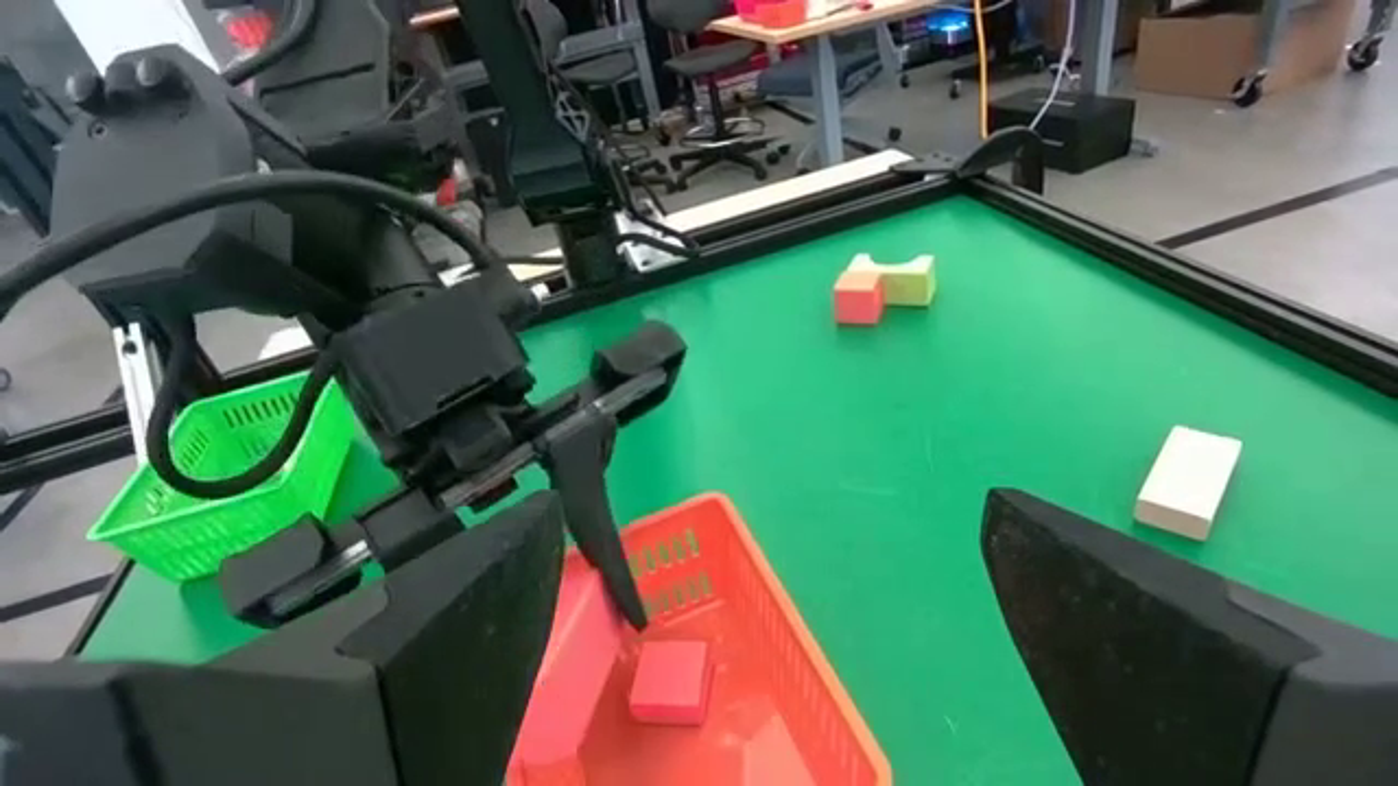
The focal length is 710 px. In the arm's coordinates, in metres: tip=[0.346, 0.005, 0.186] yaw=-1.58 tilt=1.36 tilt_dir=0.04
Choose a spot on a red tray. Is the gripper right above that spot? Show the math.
Red tray: pixel (721, 590)
Where the gripper would land: below the image
Gap right in the image ≈ -0.042 m
Gap up in the image ≈ 0.146 m
Image right, in the arm's axes = (cos(yaw), sin(yaw)) = (cos(-1.58), sin(-1.58)) = (-0.009, -1.000)
Image up, in the arm's axes = (-sin(yaw), cos(yaw)) = (1.000, -0.009)
Move = gap right × image right + gap up × image up = -0.042 × (-0.009, -1.000) + 0.146 × (1.000, -0.009) = (0.146, 0.041) m
Target = tip + move = (0.346, 0.005) + (0.146, 0.041) = (0.492, 0.046) m
Distance to move = √(0.146² + 0.041²) = 0.152 m
Lined up (within 0.02 m)? 0.152 ≥ 0.02, so no
